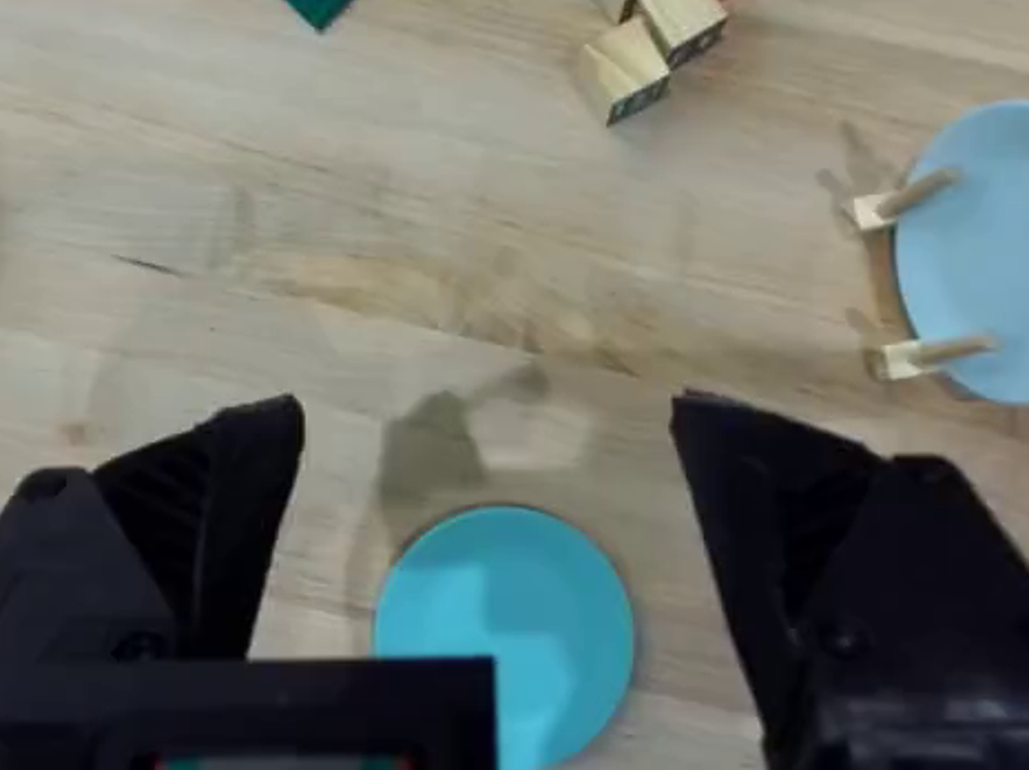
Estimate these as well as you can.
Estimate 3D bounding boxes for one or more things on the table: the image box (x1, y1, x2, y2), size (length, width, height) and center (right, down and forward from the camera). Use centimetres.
wooden block: [573, 15, 671, 124], [3.3, 3.2, 3.1], [4.7, -13.9, 36.6] cm

